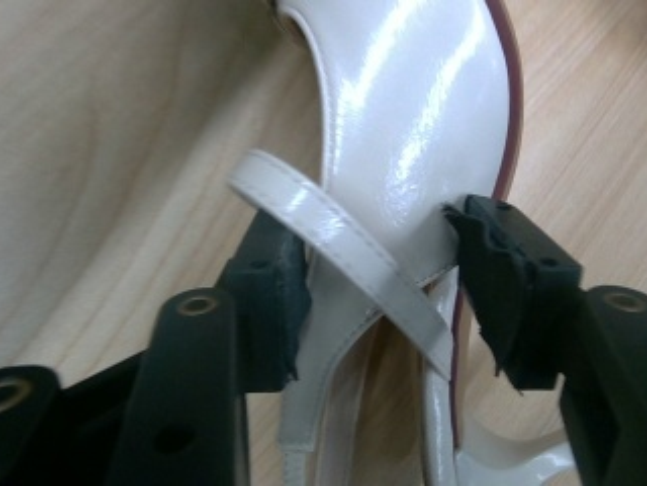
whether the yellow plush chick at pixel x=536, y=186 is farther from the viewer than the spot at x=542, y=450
Yellow plush chick not found
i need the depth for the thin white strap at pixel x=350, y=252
0.084 m
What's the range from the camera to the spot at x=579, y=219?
0.170 m
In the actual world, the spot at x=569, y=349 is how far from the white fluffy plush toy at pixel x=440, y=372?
No white fluffy plush toy in this image
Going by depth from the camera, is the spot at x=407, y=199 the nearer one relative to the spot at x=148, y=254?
Yes
